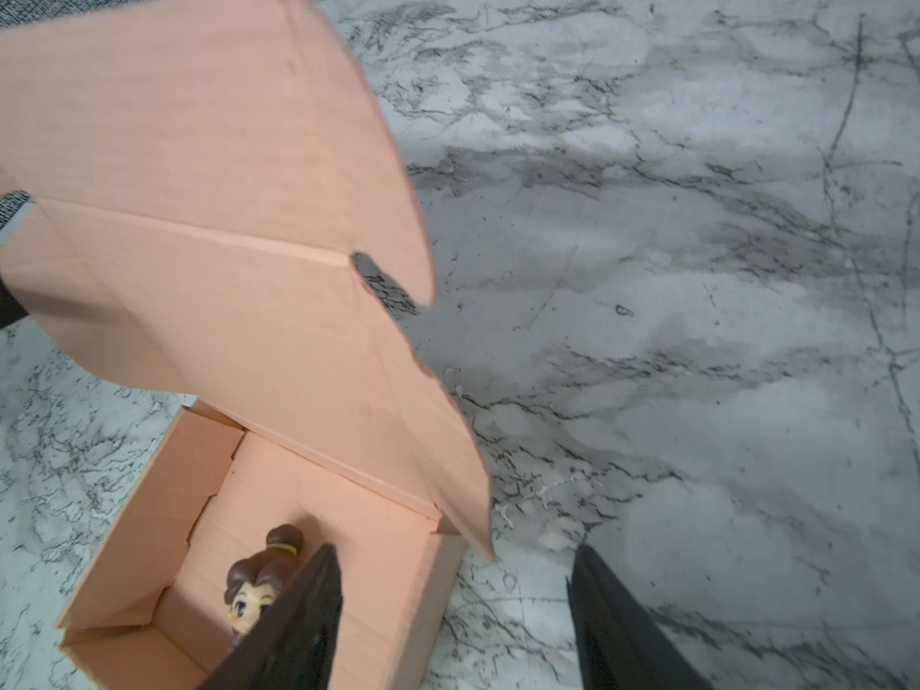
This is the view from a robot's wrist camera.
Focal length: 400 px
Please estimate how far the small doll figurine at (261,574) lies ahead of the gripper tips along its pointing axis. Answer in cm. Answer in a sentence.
The forward distance from the fingertips along the approach axis to the small doll figurine at (261,574) is 4.5 centimetres.
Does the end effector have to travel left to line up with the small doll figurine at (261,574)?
Yes
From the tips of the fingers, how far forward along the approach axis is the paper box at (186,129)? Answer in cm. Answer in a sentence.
The along-axis distance from the fingertips to the paper box at (186,129) works out to 2.1 centimetres.
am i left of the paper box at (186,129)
No
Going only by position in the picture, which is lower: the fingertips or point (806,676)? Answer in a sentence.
In the picture, point (806,676) appears lower than the fingertips.
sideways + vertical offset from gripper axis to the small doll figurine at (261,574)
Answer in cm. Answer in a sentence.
In the gripper frame, pointing the fingers straight at the small doll figurine at (261,574) calls for a shift of 8.3 centimetres left and 6.6 centimetres down.
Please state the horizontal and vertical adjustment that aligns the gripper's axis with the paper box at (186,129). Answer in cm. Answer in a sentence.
Aligning the claw with the paper box at (186,129) in the gripper's frame takes 5.2 centimetres left and 8.8 centimetres up.
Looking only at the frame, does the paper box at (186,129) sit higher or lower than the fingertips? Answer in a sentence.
In the frame, the paper box at (186,129) appears higher than the fingertips.
